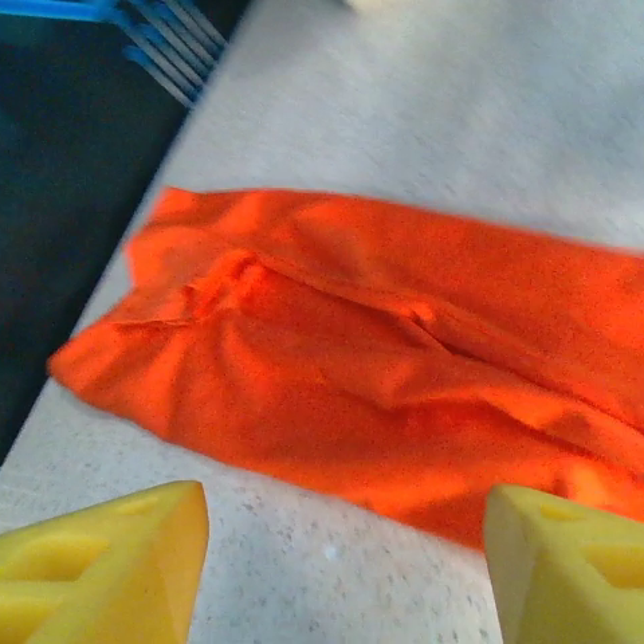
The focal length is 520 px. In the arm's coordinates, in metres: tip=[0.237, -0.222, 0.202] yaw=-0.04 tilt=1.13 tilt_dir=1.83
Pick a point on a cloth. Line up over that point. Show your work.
Cloth: at (395, 358)
Going straight down, the gripper lands at: (564, 595)
Offset right in the image: about -0.065 m
Offset up in the image: about 0.123 m
Image right, in the arm's axes = (cos(yaw), sin(yaw)) = (cos(-0.04), sin(-0.04)) = (0.999, -0.040)
Image up, in the arm's axes = (-sin(yaw), cos(yaw)) = (0.040, 0.999)
Move = offset right * image right + offset up * image up = -0.065 * (0.999, -0.040) + 0.123 * (0.040, 0.999) = (-0.060, 0.125) m
Target = tip + move = (0.237, -0.222) + (-0.060, 0.125) = (0.177, -0.097) m
Distance to move = sqrt((-0.060)^2 + 0.125^2) = 0.139 m
Lined up already (within 0.02 m)? 0.139 >= 0.02, so no
